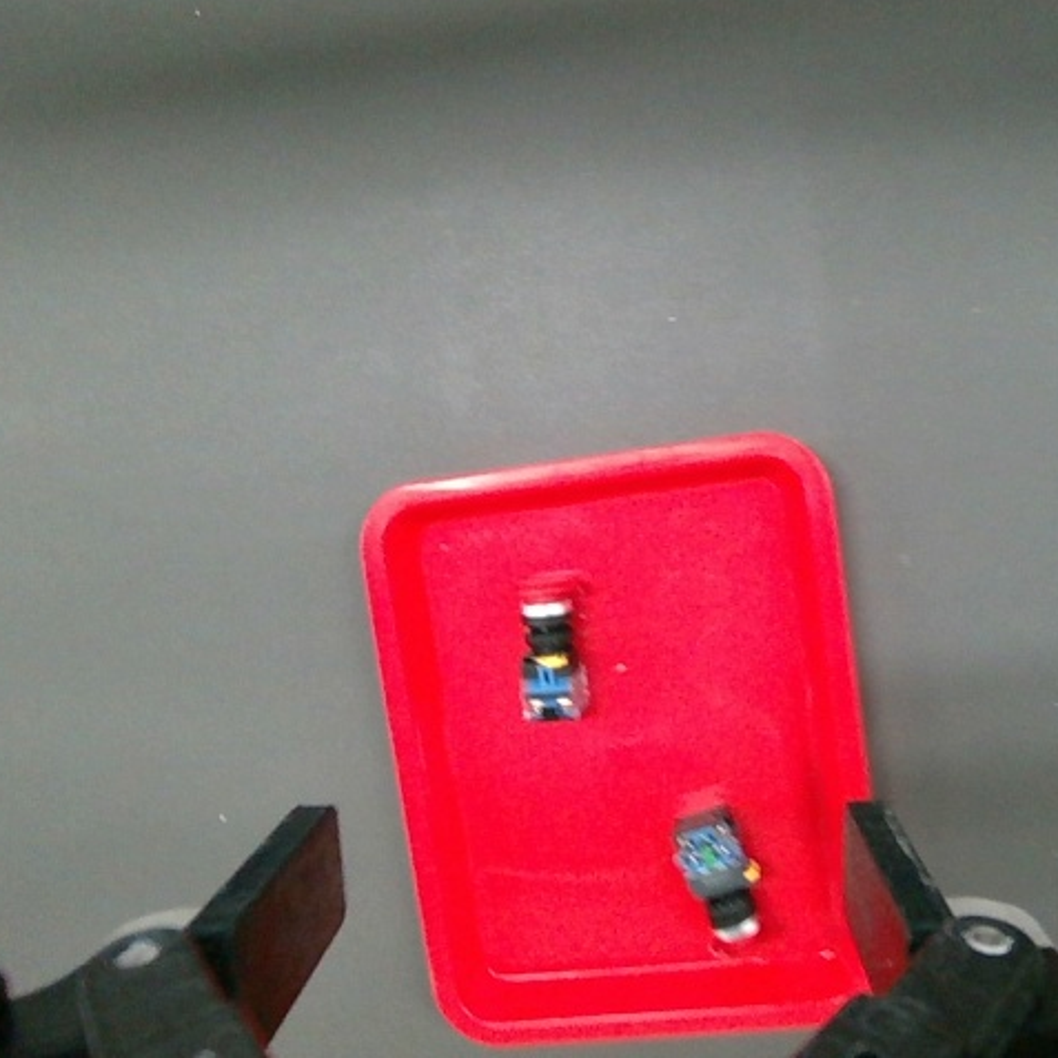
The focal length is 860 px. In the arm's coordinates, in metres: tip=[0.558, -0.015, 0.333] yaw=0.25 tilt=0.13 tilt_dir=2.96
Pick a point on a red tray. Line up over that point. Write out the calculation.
Red tray: pixel (666, 548)
Going straight down, the gripper lands at: (703, 622)
Offset right in the image ≈ -0.020 m
Offset up in the image ≈ 0.043 m
Image right, in the arm's axes = (cos(yaw), sin(yaw)) = (cos(0.25), sin(0.25)) = (0.969, 0.247)
Image up, in the arm's axes = (-sin(yaw), cos(yaw)) = (-0.247, 0.969)
Move = offset right · image right + offset up · image up = -0.020 · (0.969, 0.247) + 0.043 · (-0.247, 0.969) = (-0.030, 0.037) m
New position = tip + move = (0.558, -0.015) + (-0.030, 0.037) = (0.528, 0.022) m
Length of the move = √((-0.030)² + 0.037²) = 0.048 m
Lined up already (within 0.02 m)? 0.048 ≥ 0.02, so no
